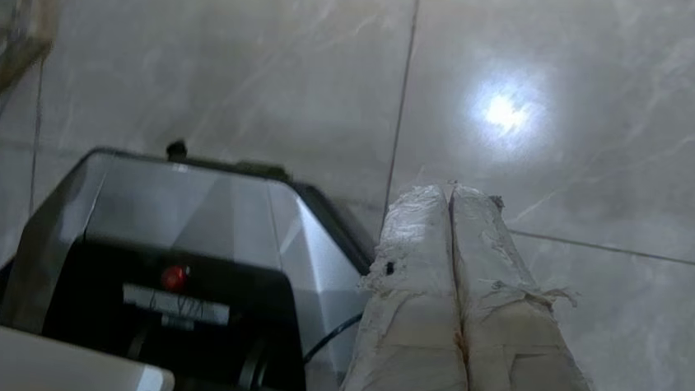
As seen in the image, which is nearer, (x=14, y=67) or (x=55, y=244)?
(x=55, y=244)

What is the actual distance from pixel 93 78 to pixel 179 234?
0.445m

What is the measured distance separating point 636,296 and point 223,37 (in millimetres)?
695

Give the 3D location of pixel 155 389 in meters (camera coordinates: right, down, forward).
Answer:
(-0.141, 0.145, 0.397)

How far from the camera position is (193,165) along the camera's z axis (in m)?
0.574

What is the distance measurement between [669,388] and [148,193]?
69.9 centimetres

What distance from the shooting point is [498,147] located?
71.3 cm

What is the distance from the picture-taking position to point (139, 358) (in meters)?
0.613

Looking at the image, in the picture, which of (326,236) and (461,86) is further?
(461,86)

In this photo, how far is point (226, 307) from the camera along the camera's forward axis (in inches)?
22.65

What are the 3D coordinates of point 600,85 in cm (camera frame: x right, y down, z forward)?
(33.3, -14.5, 67.5)

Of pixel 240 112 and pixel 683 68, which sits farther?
pixel 240 112

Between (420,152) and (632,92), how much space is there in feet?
0.949

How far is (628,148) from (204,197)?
20.77 inches

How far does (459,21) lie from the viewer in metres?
0.728

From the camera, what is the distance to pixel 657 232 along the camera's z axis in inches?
25.78

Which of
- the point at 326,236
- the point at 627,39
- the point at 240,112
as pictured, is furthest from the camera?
the point at 240,112

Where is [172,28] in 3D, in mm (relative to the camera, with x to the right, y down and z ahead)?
(-260, -250, 849)

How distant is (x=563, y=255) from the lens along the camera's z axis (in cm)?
69.1

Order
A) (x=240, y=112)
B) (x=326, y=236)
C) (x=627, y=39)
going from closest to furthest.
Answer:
(x=326, y=236), (x=627, y=39), (x=240, y=112)

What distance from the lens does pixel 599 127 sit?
2.215ft

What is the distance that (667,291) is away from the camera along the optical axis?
2.149 feet

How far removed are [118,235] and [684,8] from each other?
2.398ft
